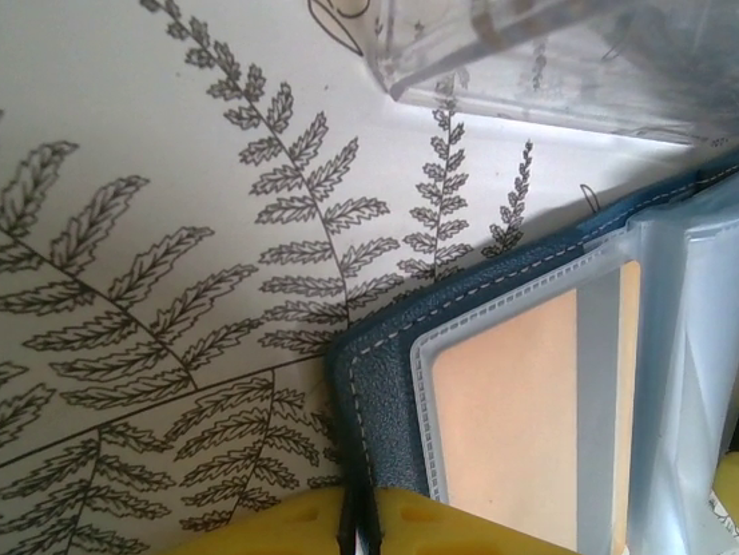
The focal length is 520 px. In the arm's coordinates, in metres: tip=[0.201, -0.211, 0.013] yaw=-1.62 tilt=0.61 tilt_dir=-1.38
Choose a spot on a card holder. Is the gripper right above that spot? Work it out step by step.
Card holder: pixel (370, 379)
Going straight down, the gripper lands at: (354, 504)
Offset right in the image ≈ 0.000 m
Offset up in the image ≈ 0.027 m
Image right, in the arm's axes = (cos(yaw), sin(yaw)) = (cos(-1.62), sin(-1.62)) = (-0.049, -0.999)
Image up, in the arm's axes = (-sin(yaw), cos(yaw)) = (0.999, -0.049)
Move = offset right · image right + offset up · image up = 0.000 · (-0.049, -0.999) + 0.027 · (0.999, -0.049) = (0.027, -0.001) m
Target = tip + move = (0.201, -0.211) + (0.027, -0.001) = (0.228, -0.212) m
Distance to move = √(0.027² + (-0.001)²) = 0.027 m
Lined up (within 0.02 m)? 0.027 ≥ 0.02, so no
